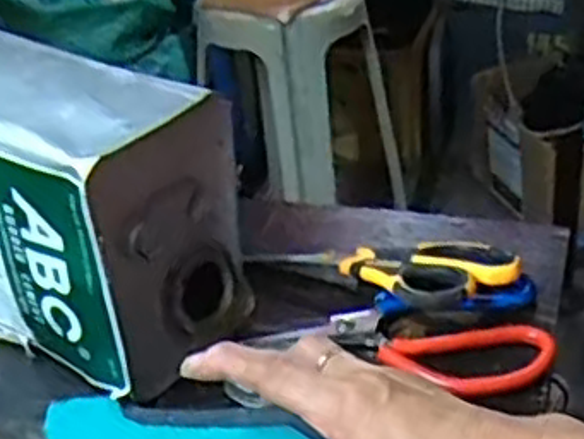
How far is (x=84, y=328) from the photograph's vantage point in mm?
529

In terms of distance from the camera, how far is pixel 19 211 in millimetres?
513

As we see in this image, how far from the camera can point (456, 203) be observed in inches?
84.67

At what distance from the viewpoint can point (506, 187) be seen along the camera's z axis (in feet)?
6.837

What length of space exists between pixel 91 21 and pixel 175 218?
4.673 ft

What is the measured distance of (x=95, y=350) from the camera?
534 millimetres

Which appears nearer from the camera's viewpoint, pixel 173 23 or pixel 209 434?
pixel 209 434

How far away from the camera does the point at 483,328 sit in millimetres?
579

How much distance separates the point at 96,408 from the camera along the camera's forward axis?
21.08 inches

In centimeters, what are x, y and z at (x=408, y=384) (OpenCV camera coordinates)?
(5.1, 7.3, 42.6)

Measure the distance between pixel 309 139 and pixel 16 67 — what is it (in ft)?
3.884

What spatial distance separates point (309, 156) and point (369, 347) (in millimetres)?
1206

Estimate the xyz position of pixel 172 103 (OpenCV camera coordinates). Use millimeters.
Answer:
(-63, -61, 520)

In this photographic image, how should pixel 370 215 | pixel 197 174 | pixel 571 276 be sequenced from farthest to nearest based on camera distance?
pixel 571 276 > pixel 370 215 > pixel 197 174

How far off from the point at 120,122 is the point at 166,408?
15.3 centimetres

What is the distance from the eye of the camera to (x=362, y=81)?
6.811 feet

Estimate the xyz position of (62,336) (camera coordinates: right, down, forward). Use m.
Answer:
(-0.128, 0.065, 0.547)

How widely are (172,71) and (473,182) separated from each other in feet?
2.390

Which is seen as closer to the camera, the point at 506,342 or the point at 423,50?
the point at 506,342

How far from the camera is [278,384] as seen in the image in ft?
1.394

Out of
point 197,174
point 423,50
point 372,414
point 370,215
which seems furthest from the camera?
point 423,50

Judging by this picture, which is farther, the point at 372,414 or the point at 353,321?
the point at 353,321

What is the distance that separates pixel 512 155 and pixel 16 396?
1.542 meters
